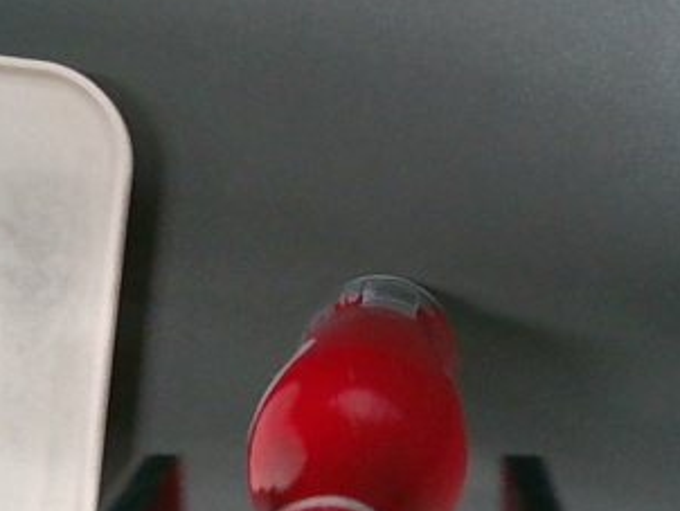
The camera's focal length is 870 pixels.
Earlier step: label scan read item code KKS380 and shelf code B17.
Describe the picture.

A glossy red, bottle-like object sits on a dark grey surface between blurry gripper tips, with part of an off-white tray at the left.

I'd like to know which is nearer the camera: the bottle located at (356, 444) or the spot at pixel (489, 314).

the bottle located at (356, 444)

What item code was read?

The item code was KKS380.

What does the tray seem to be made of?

Probably plastic

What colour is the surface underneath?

The surface is dark grey.

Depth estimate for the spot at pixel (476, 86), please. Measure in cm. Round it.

30 cm

